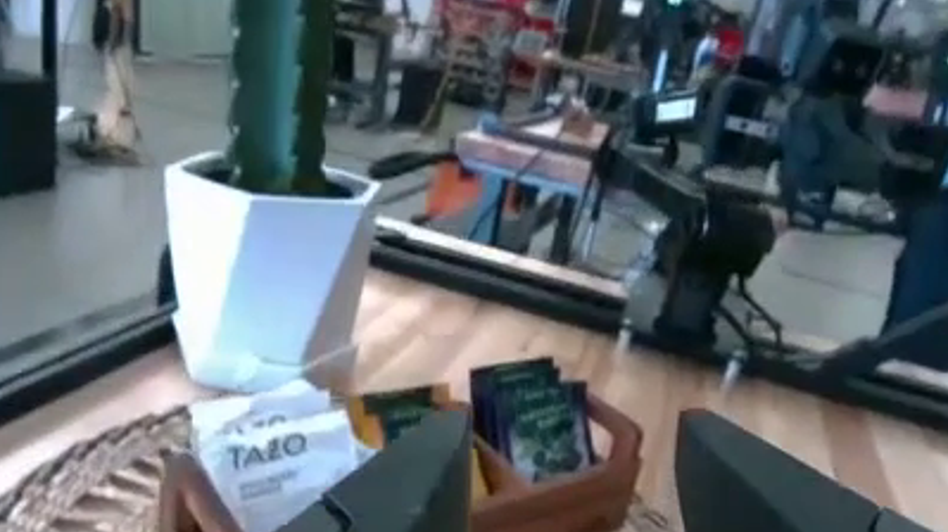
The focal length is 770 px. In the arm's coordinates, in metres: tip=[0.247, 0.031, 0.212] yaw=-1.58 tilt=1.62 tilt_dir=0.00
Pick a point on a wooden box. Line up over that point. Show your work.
Wooden box: pixel (533, 521)
Where the gripper would land: below the picture
Offset right in the picture ≈ 0.031 m
Offset up in the picture ≈ 0.247 m
Picture right, in the arm's axes = (cos(yaw), sin(yaw)) = (cos(-1.58), sin(-1.58)) = (-0.009, -1.000)
Picture up, in the arm's axes = (-sin(yaw), cos(yaw)) = (1.000, -0.009)
Move = offset right · picture right + offset up · picture up = 0.031 · (-0.009, -1.000) + 0.247 · (1.000, -0.009) = (0.247, -0.033) m
Target = tip + move = (0.247, 0.031) + (0.247, -0.033) = (0.494, -0.002) m
Length of the move = √(0.247² + (-0.033)²) = 0.249 m
Lined up before moving (within 0.02 m)? 0.249 ≥ 0.02, so no
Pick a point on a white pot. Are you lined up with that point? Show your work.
White pot: pixel (269, 250)
Where the gripper would land: below the picture
Offset right in the picture ≈ -0.157 m
Offset up in the picture ≈ 0.383 m
Picture right, in the arm's axes = (cos(yaw), sin(yaw)) = (cos(-1.58), sin(-1.58)) = (-0.009, -1.000)
Picture up, in the arm's axes = (-sin(yaw), cos(yaw)) = (1.000, -0.009)
Move = offset right · picture right + offset up · picture up = -0.157 · (-0.009, -1.000) + 0.383 · (1.000, -0.009) = (0.384, 0.154) m
Target = tip + move = (0.247, 0.031) + (0.384, 0.154) = (0.631, 0.185) m
Length of the move = √(0.384² + 0.154²) = 0.414 m
Lined up (within 0.02 m)? 0.414 ≥ 0.02, so no
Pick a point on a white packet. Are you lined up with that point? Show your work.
White packet: pixel (274, 464)
Where the gripper would land: below the picture
Offset right in the picture ≈ -0.089 m
Offset up in the picture ≈ 0.190 m
Picture right, in the arm's axes = (cos(yaw), sin(yaw)) = (cos(-1.58), sin(-1.58)) = (-0.009, -1.000)
Picture up, in the arm's axes = (-sin(yaw), cos(yaw)) = (1.000, -0.009)
Move = offset right · picture right + offset up · picture up = -0.089 · (-0.009, -1.000) + 0.190 · (1.000, -0.009) = (0.191, 0.087) m
Target = tip + move = (0.247, 0.031) + (0.191, 0.087) = (0.438, 0.118) m
Length of the move = √(0.191² + 0.087²) = 0.210 m
Lined up (within 0.02 m)? 0.210 ≥ 0.02, so no
